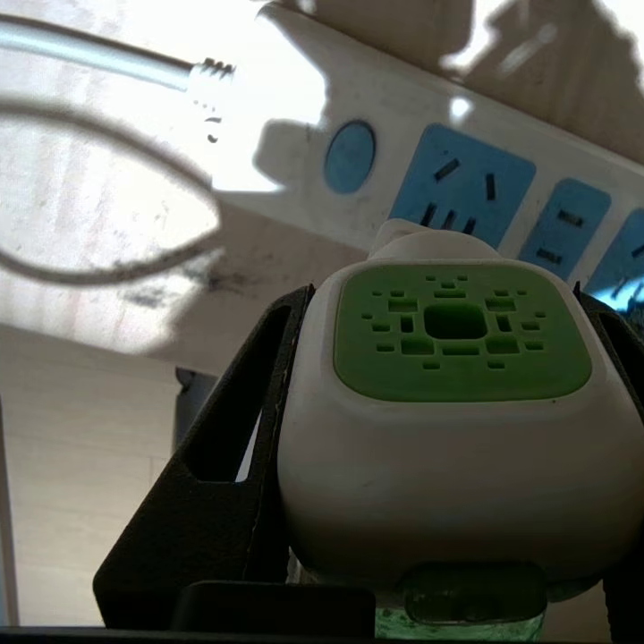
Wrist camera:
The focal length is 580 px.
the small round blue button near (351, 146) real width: 1.3 cm
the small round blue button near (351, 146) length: 2.0 cm
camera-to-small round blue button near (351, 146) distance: 16.0 cm
